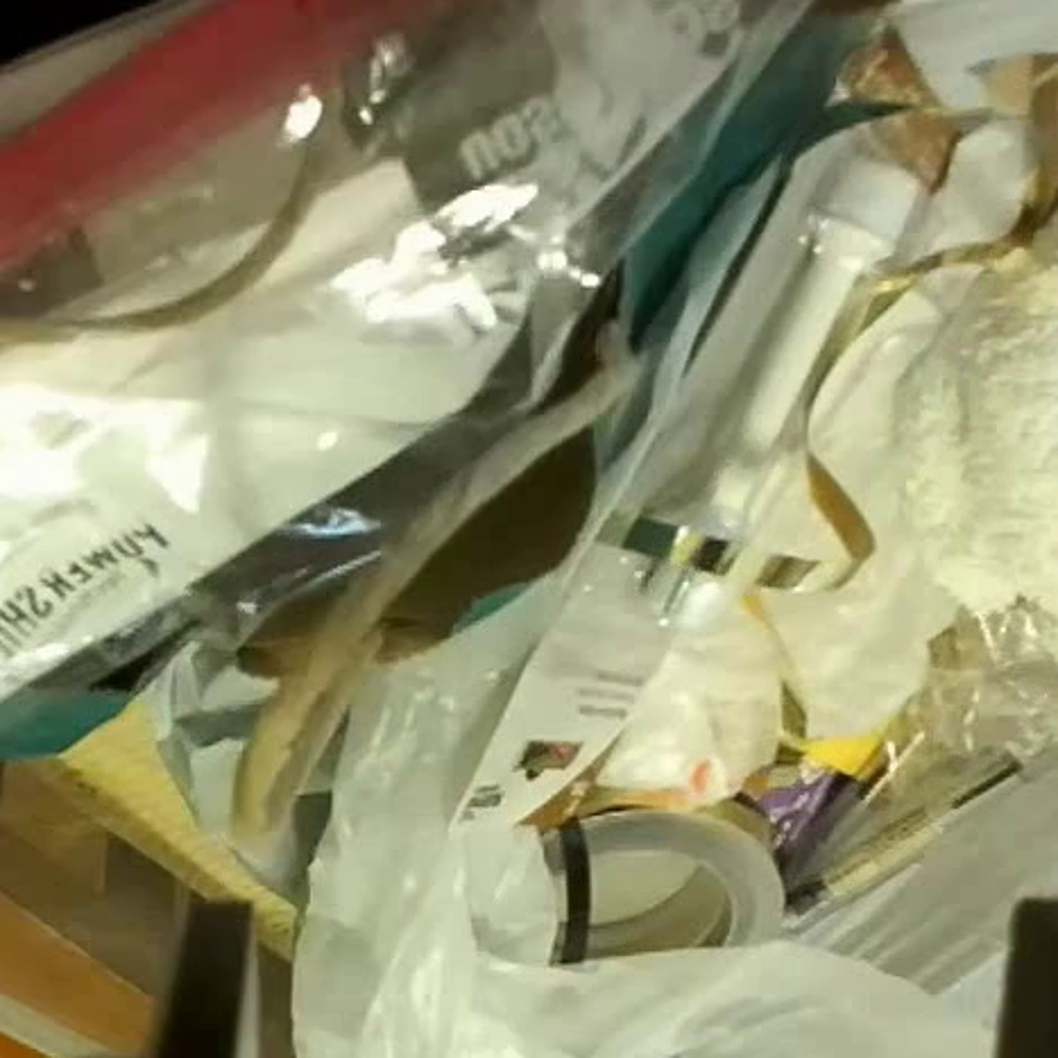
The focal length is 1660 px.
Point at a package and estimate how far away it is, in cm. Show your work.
Pixel: (209, 336)
Edges: (14, 138), (321, 585)
Span in pixels = √((321 - 14)² + (585 - 138)²) = 542 px
Real span ≈ 8.1 cm
Depth = focal length × real span / span in pixels = 1660 × 8.1 / 542 = 24.8 cm
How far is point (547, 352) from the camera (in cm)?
25.6
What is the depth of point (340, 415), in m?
0.255
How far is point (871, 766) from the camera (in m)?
0.456
